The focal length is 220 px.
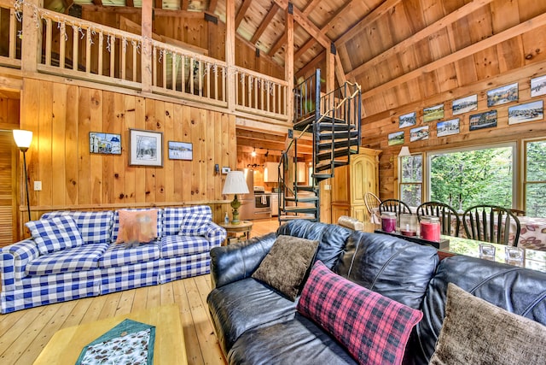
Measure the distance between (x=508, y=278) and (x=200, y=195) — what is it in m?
3.63

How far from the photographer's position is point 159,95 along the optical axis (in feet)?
11.4

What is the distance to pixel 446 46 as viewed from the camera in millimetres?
3752

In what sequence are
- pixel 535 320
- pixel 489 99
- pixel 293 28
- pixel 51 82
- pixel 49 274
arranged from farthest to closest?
pixel 293 28 > pixel 489 99 > pixel 51 82 > pixel 49 274 > pixel 535 320

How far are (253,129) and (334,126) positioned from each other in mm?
1640

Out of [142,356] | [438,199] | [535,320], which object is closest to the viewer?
[535,320]

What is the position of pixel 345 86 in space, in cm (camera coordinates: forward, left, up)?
(413, -140, 183)

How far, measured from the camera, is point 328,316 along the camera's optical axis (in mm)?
1089

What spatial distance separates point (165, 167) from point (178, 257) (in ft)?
4.99

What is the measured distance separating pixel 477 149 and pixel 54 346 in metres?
5.49

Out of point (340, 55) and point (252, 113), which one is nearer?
point (252, 113)

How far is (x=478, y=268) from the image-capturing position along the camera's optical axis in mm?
923

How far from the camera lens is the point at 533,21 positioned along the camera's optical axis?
291cm

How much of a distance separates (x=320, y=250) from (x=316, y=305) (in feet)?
1.49

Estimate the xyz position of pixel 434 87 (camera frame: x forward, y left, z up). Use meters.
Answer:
(4.15, -3.11, 1.82)

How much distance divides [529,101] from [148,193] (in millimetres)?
5865

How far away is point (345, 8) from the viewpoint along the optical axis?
4398mm

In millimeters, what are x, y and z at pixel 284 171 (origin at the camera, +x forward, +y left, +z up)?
(4004, -214, 206)

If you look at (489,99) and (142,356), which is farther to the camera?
(489,99)

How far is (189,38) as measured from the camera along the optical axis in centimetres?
534

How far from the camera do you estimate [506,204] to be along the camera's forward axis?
11.0 ft

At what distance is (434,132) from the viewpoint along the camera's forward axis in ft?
13.8
